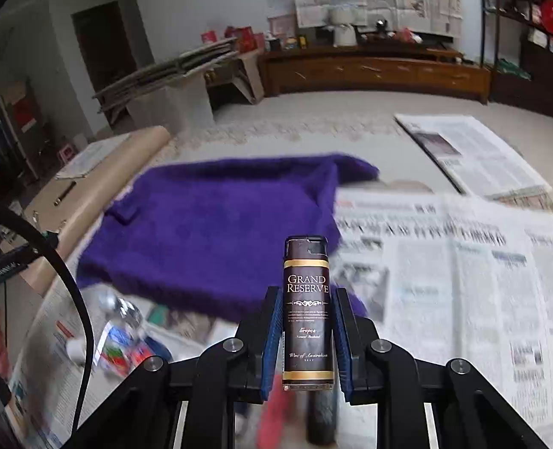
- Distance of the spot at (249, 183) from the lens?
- The distance between the lens and the spot at (249, 183) is 37.7 cm.
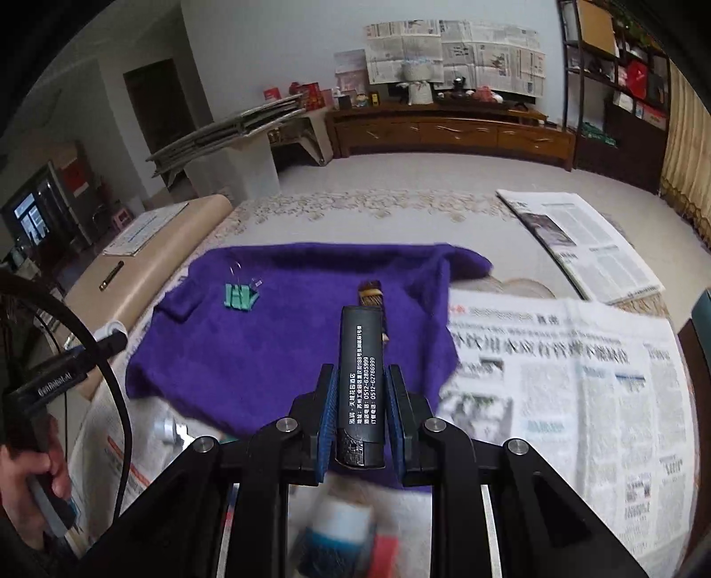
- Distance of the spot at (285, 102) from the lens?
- The distance between the lens and the spot at (285, 102) is 126.3 cm.
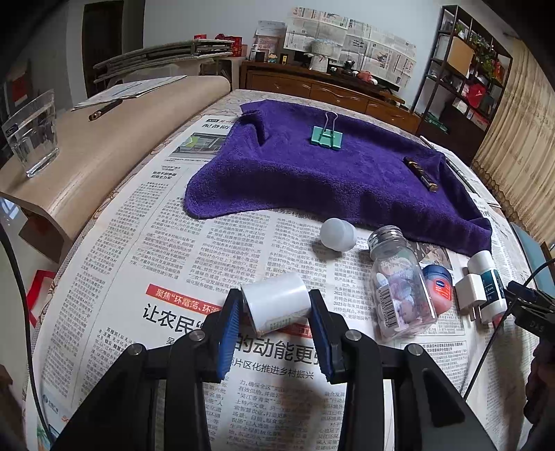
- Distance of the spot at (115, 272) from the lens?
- The distance between the lens and the spot at (115, 272) is 12.5 cm.
